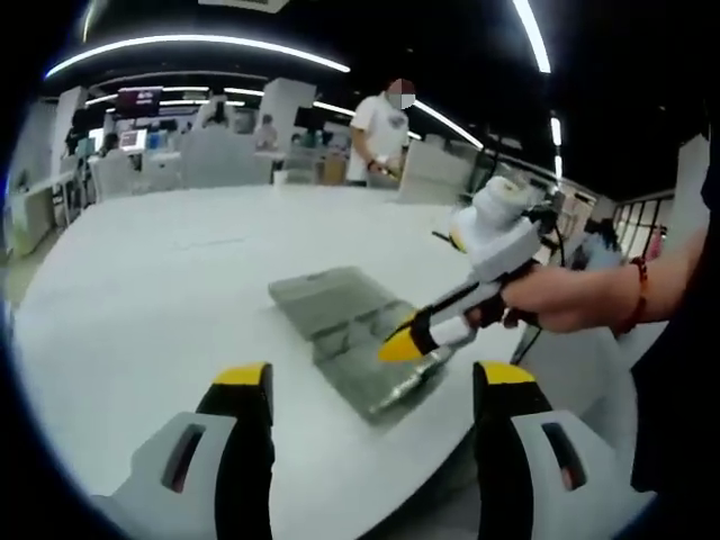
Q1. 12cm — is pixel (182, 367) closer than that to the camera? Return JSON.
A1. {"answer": false}

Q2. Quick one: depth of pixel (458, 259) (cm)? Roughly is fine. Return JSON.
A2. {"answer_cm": 71}

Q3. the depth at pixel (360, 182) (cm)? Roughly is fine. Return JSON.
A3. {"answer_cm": 166}

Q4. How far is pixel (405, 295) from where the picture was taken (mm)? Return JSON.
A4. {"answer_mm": 464}

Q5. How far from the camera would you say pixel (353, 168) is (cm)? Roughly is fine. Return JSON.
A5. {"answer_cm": 166}

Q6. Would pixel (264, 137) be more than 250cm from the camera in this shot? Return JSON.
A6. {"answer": true}

